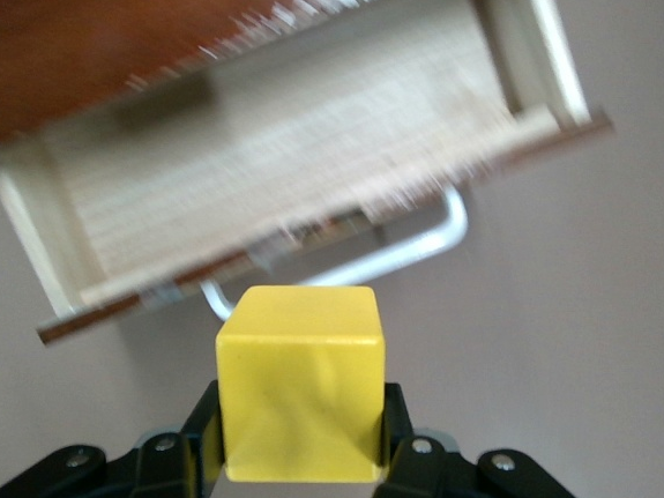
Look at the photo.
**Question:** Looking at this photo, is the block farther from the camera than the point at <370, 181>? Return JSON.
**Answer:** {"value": false}

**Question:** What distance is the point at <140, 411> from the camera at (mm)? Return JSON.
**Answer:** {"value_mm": 428}

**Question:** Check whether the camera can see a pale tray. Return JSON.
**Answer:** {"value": true}

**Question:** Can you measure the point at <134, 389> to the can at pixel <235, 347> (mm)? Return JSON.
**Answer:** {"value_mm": null}

